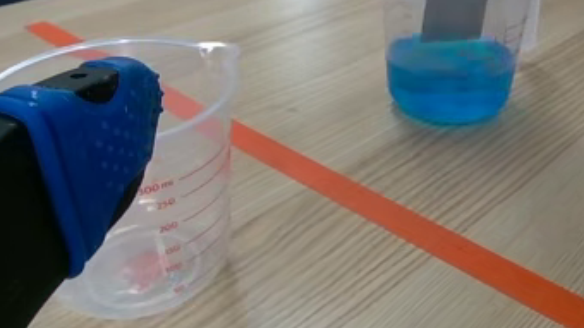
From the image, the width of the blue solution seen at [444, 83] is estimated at 7 centimetres.
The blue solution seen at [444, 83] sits 38 centimetres from the camera.
